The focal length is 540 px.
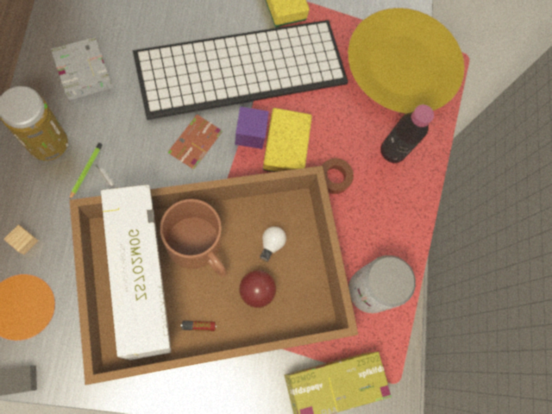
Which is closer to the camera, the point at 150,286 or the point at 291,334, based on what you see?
the point at 150,286

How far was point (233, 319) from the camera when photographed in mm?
831

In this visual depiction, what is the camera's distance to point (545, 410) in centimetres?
101.5

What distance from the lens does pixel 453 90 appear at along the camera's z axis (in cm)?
96.6

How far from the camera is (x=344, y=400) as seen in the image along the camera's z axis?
753mm

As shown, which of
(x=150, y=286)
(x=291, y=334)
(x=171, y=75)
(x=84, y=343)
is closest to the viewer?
(x=150, y=286)

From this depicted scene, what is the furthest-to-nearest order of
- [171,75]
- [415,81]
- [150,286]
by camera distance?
[415,81], [171,75], [150,286]

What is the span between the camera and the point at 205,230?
2.824 feet

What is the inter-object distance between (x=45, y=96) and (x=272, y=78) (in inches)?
15.13

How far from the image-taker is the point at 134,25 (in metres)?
0.958

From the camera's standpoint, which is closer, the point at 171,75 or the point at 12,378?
the point at 12,378

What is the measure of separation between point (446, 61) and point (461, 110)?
955 millimetres

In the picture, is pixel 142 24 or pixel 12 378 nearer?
pixel 12 378

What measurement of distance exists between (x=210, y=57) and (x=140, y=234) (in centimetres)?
39.1

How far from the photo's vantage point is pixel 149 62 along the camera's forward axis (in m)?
0.921

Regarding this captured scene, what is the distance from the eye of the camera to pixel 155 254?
0.681 meters

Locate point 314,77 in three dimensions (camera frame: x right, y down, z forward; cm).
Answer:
(6.7, -22.8, 94.8)

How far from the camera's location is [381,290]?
759 mm

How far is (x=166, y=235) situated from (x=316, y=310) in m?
0.260

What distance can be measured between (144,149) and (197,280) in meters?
0.237

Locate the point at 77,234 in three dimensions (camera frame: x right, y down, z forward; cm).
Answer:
(-28.4, 3.9, 77.0)

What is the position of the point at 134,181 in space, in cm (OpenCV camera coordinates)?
(-23.1, -4.1, 87.9)

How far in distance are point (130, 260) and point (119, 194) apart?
0.089 m
